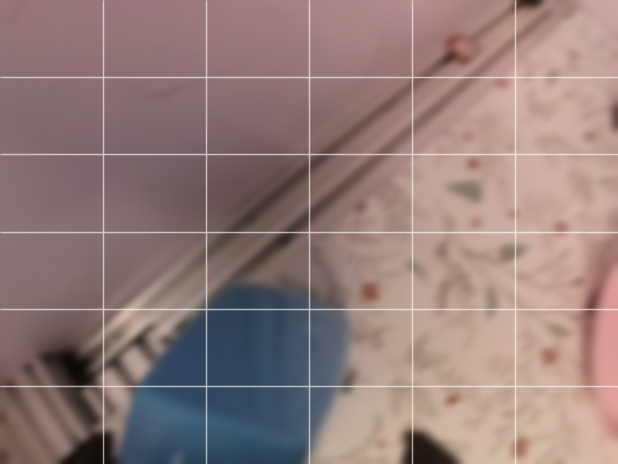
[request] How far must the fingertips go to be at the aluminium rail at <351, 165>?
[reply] roughly 261 mm
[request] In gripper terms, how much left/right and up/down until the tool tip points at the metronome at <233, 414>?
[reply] 5 mm to the left, 29 mm up
